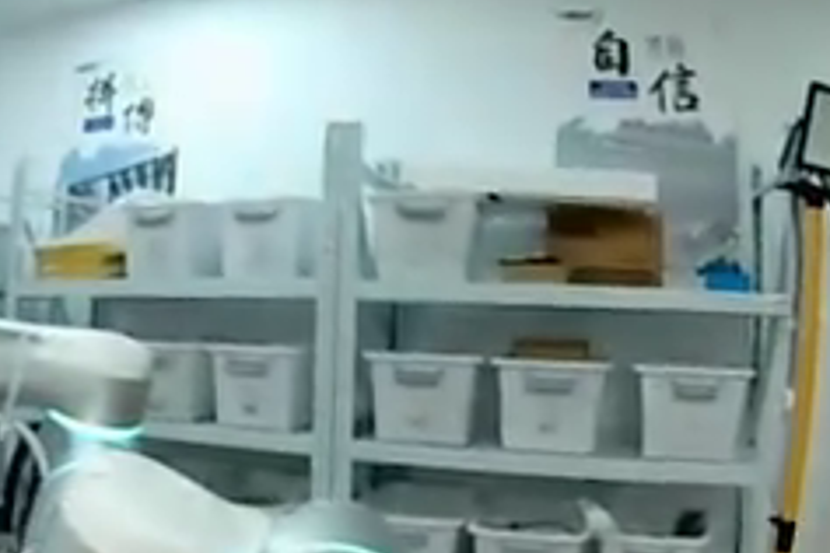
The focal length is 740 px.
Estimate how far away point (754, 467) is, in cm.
159.9
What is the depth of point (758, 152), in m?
2.000
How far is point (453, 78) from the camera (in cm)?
232.8
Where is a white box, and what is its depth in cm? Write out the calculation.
Position in the image: (551, 400)
Edges: (504, 403), (602, 408)
Span in the image = √((602 - 504)² + (408 - 403)²) = 98 px
Physical span ≈ 24.4 cm
Depth = focal length × physical span / span in the image = 740 × 24.4 / 98 = 184.2 cm
